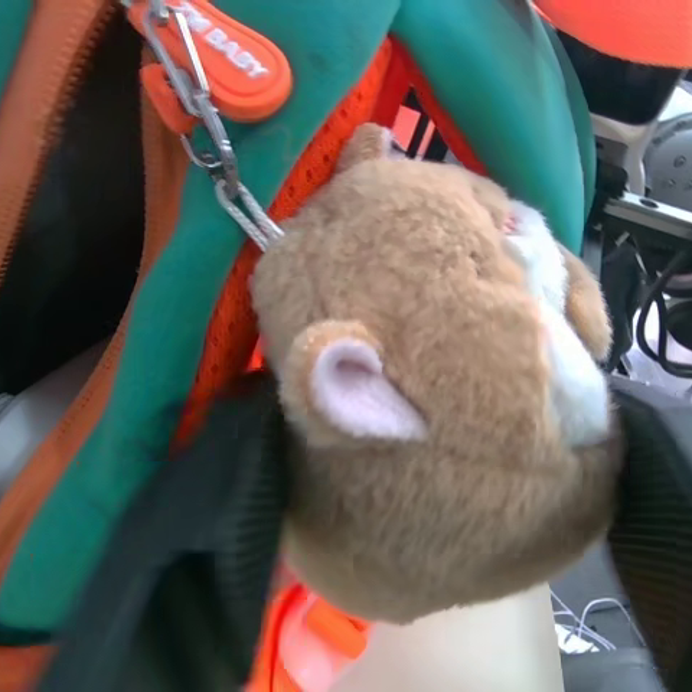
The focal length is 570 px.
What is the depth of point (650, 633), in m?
0.075
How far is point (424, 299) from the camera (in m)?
0.074
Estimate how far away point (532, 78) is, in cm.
10.5
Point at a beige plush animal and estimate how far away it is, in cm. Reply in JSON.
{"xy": [443, 418], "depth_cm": 7.0}
